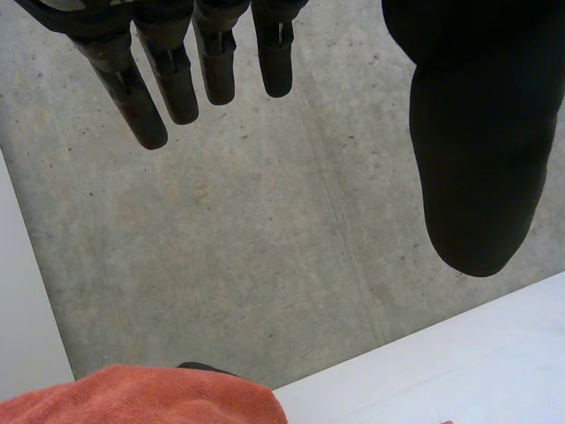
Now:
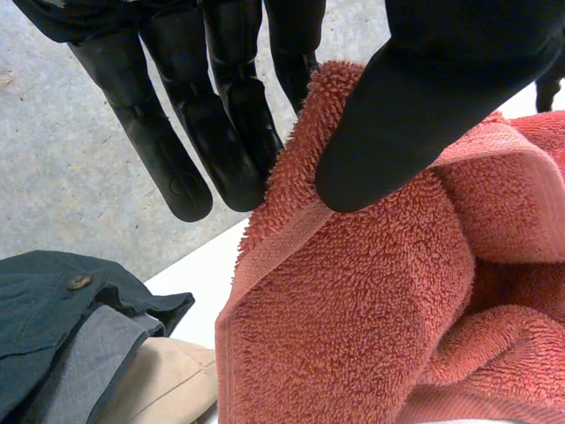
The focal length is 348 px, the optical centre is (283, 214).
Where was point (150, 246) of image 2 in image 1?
[278, 357]
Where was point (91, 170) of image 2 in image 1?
[245, 276]
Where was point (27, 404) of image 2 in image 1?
out of view
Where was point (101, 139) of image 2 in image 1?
[260, 250]
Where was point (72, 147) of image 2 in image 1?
[235, 254]
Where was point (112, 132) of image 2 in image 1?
[270, 245]
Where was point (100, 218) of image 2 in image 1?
[241, 321]
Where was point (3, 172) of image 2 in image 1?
[178, 267]
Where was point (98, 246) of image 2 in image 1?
[233, 348]
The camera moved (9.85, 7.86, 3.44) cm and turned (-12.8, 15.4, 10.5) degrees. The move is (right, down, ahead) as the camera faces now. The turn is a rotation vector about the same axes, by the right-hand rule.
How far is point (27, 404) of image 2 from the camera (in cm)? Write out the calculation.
Same point in image 1: out of view, so can't triangulate
Depth by eye ~ 19.2 cm
